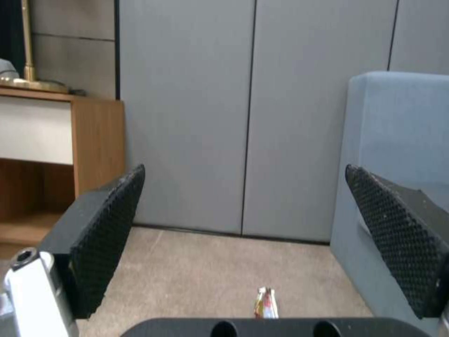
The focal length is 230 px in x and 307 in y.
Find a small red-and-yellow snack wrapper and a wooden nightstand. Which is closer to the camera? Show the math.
Small red-and-yellow snack wrapper: pixel (265, 303), depth ~ 64.9 cm
Wooden nightstand: pixel (61, 154), depth ~ 72.2 cm
Comparison: 64.9 < 72.2
Closer: small red-and-yellow snack wrapper
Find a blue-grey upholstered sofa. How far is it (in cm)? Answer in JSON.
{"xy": [393, 135], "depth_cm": 77.4}
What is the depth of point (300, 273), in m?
0.87
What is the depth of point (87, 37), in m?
0.98
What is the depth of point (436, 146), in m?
0.76
